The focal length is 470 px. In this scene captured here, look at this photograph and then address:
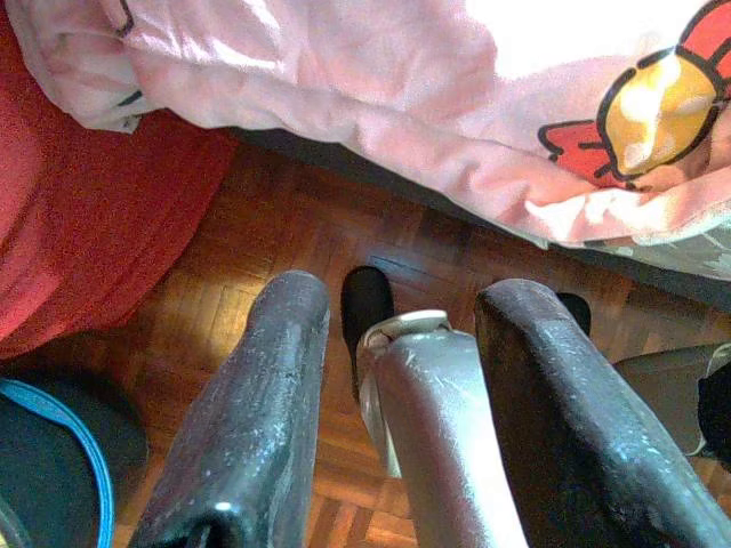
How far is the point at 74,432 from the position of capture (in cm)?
46.0

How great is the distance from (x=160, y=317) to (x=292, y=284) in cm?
64.0

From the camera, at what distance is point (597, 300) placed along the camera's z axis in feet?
2.215

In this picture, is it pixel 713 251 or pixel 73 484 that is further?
pixel 73 484

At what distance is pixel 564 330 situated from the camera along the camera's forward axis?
0.074m

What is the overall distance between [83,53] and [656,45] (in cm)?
30.9

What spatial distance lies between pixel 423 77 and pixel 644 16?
9.5 cm

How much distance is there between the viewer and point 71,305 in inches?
17.42

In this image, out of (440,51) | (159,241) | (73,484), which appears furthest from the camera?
(159,241)

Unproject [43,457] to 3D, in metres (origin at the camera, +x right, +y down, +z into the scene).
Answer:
(-0.303, 0.173, 0.431)

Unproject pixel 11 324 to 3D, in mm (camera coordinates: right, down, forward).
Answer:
(-292, 42, 378)

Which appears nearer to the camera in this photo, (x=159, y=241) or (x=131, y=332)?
(x=159, y=241)

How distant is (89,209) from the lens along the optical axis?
394 millimetres

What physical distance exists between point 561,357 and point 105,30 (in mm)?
300

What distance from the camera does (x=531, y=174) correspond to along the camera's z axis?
0.805ft

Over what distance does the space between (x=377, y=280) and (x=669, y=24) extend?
48.8 cm

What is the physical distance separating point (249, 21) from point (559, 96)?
0.149m

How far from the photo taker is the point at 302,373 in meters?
0.066

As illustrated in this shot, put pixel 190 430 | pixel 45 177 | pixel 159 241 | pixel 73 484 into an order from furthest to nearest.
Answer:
pixel 159 241 > pixel 73 484 > pixel 45 177 > pixel 190 430

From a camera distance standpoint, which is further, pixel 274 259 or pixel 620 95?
pixel 274 259

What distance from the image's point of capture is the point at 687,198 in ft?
0.657

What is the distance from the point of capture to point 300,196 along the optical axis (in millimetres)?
653

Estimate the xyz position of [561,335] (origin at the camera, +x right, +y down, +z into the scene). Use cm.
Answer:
(3.1, 1.0, 7.2)
